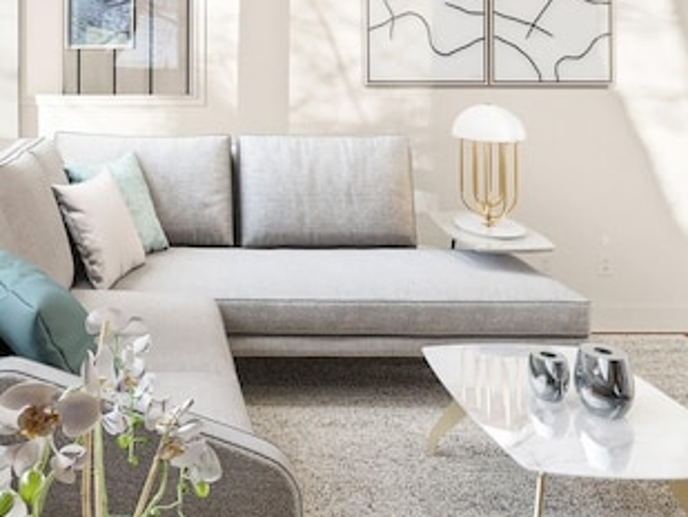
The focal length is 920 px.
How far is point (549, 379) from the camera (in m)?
2.12
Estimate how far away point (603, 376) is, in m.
2.08
